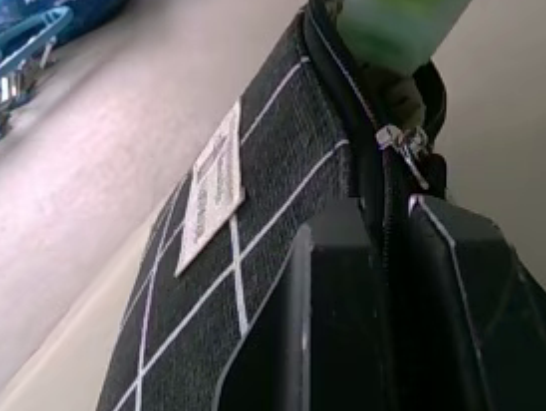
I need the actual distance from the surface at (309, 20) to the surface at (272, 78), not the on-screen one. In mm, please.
16 millimeters
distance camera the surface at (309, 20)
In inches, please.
6.4 inches
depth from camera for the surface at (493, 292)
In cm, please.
7.2 centimeters
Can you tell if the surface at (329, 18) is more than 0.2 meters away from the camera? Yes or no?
no
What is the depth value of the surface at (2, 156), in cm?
47.7 centimeters
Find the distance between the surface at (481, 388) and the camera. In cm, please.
6.5 centimeters
